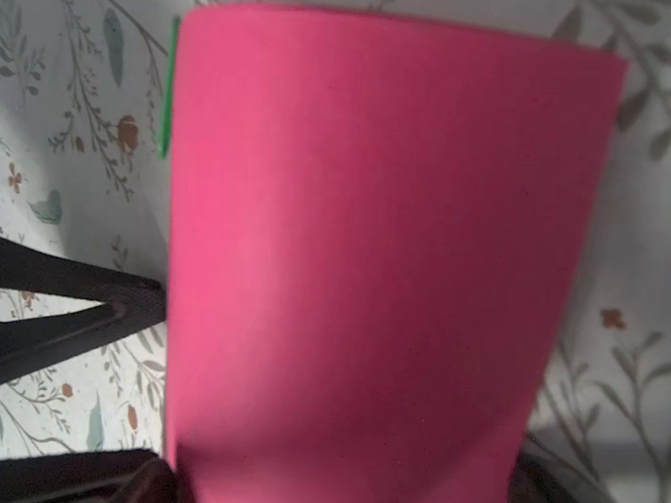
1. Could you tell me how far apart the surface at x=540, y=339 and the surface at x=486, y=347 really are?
0.5in
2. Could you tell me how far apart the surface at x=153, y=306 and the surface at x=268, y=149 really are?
4.0in
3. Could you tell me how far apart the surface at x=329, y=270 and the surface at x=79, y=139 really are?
5.4in
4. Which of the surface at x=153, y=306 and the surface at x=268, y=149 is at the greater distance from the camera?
the surface at x=153, y=306
